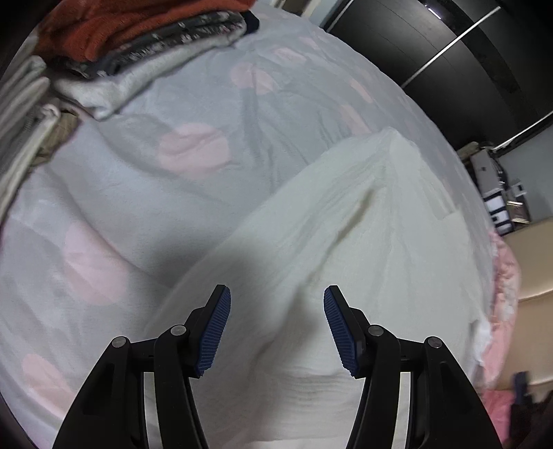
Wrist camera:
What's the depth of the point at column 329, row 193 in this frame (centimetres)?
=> 20.4 cm.
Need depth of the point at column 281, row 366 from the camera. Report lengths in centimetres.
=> 16.1 cm.
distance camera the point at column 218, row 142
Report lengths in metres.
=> 0.204 m.
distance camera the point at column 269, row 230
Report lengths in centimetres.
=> 18.6 cm.
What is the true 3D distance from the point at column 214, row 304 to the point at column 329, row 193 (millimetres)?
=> 155 mm.
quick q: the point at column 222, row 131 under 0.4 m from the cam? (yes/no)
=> Yes.
